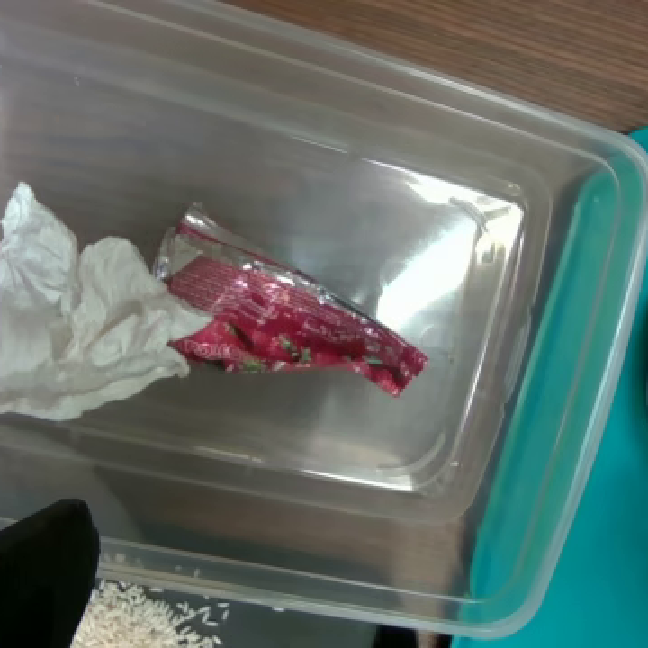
Horizontally, the red wrapper is offset from the gripper to the left.
Relative to the gripper, the white tissue is on the left.
Along the camera's viewing axis, the red wrapper is 25.9 cm out.
